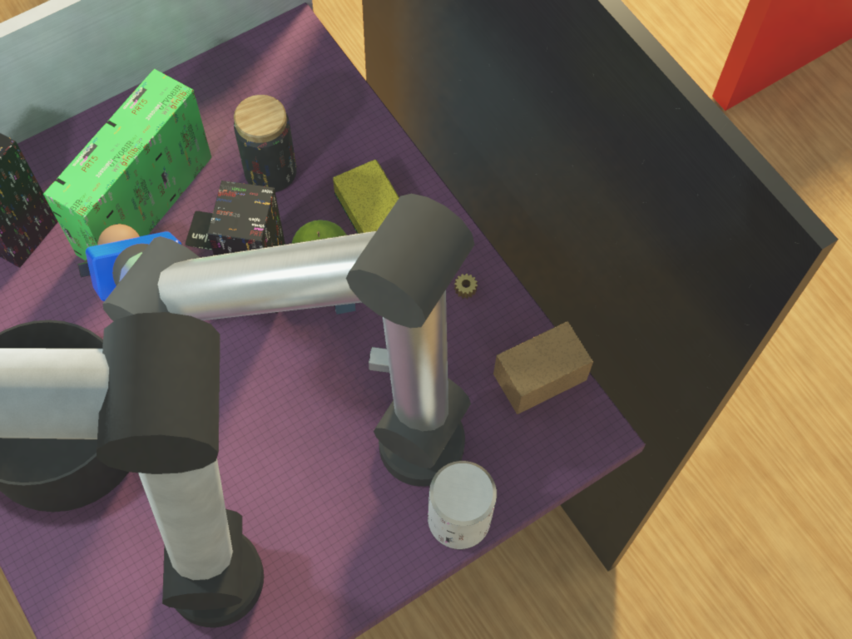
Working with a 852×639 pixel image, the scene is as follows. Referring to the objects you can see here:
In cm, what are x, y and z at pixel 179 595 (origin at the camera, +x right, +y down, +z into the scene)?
(-25.5, 28.5, 121.3)

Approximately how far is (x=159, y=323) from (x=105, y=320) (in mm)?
711

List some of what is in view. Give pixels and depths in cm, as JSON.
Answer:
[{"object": "can", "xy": [461, 504], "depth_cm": 128.3}, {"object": "box", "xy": [132, 165], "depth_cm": 142.1}]

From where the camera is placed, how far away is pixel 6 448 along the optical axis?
1414 millimetres

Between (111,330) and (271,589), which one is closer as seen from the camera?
(111,330)

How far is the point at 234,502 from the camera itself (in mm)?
1394

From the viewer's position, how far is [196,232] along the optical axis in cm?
154.9

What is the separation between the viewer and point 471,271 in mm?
1531

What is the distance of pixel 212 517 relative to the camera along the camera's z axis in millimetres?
1049

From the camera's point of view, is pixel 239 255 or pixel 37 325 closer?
pixel 239 255

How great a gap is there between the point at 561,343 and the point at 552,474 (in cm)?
15.9

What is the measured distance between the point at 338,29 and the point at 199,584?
6.083ft

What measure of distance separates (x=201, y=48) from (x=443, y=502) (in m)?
0.777

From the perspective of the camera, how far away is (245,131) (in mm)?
1459

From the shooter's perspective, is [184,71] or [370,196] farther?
[184,71]

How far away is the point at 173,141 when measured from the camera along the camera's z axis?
1.482 meters

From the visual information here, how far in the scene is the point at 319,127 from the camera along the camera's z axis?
1.623 metres

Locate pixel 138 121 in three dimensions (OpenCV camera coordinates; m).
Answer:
(-0.353, -0.243, 1.439)
